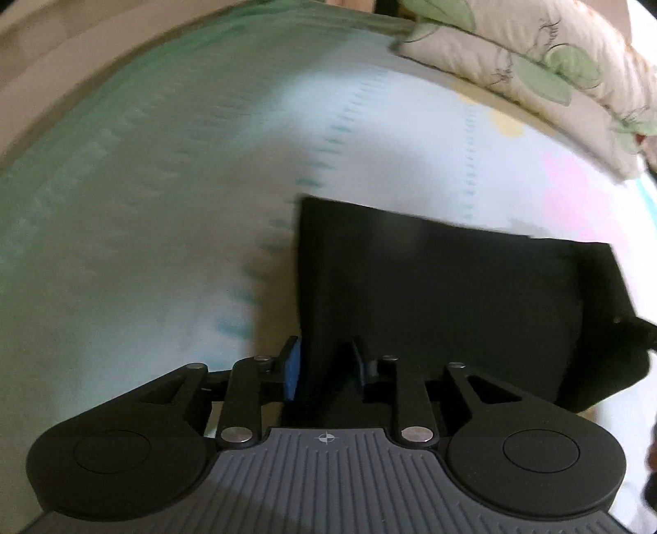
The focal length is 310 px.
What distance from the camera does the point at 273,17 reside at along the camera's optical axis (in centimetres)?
55.7

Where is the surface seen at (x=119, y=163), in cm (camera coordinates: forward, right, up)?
(25.1, -21.6, 11.9)

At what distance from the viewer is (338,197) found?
0.260 meters

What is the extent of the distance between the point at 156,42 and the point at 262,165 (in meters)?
0.439

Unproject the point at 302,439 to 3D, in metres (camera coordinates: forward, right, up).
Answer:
(0.061, -0.005, -0.036)

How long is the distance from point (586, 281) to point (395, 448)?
253 millimetres

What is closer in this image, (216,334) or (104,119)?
(216,334)

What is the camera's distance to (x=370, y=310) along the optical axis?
16.9cm

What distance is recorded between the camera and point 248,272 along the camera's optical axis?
210 mm

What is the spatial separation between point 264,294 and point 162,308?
0.241ft

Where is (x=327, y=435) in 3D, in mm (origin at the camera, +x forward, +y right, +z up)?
(63, 1, -36)

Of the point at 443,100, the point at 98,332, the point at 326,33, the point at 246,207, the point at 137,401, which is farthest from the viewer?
the point at 326,33

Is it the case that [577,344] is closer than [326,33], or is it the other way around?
[577,344]

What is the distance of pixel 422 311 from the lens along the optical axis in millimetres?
175

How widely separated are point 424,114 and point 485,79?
9.54 inches

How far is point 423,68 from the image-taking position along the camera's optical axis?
0.455 metres

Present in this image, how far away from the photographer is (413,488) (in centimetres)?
4.5

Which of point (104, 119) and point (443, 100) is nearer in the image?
point (104, 119)

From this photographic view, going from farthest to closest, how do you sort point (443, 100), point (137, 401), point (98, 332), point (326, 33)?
point (326, 33)
point (443, 100)
point (98, 332)
point (137, 401)

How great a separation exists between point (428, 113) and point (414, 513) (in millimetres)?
436

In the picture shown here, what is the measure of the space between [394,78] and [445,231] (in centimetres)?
35.6

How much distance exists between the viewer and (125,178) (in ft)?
0.795

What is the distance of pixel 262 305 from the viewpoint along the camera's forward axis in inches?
7.84
